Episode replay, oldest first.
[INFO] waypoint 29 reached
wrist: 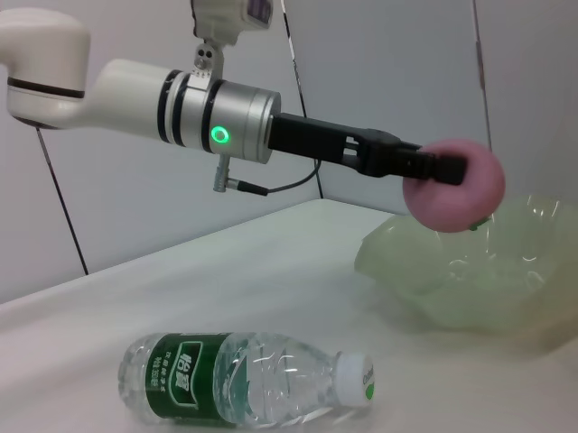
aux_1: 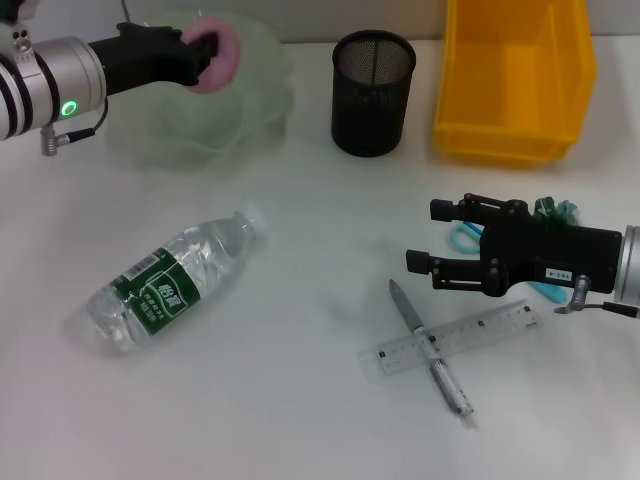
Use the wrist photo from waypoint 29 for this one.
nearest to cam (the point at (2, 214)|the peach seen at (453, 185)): the peach seen at (453, 185)
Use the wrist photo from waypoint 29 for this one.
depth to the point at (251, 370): 35.4 cm
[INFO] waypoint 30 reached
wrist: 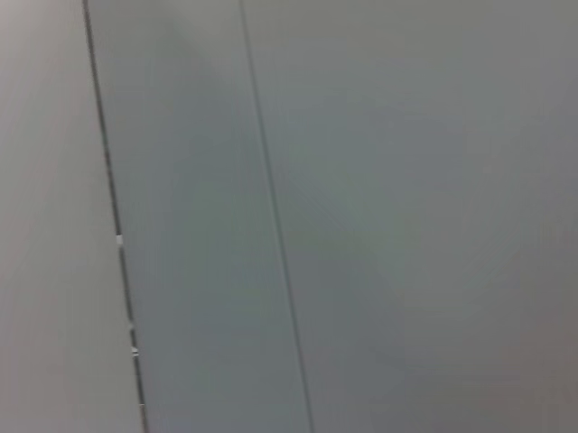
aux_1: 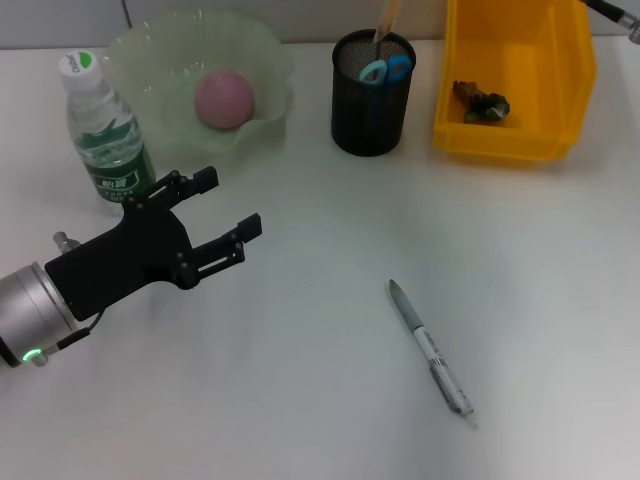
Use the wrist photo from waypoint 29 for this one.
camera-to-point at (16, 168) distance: 74.7 cm
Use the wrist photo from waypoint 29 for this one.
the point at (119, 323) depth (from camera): 60.1 cm
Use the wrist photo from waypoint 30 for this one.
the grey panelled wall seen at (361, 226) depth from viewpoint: 43.6 cm
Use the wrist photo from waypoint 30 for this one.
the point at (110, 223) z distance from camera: 82.3 cm
